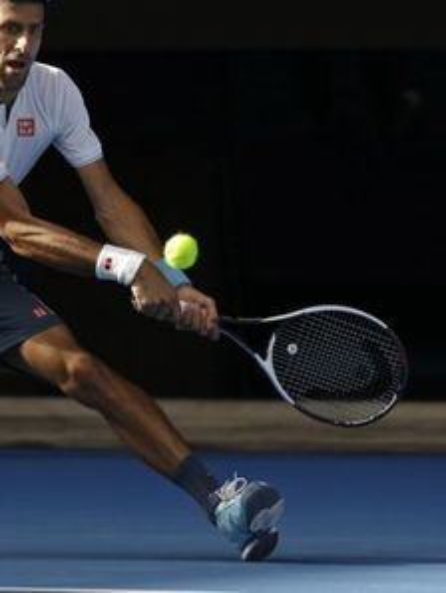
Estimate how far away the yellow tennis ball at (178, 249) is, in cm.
1890.6
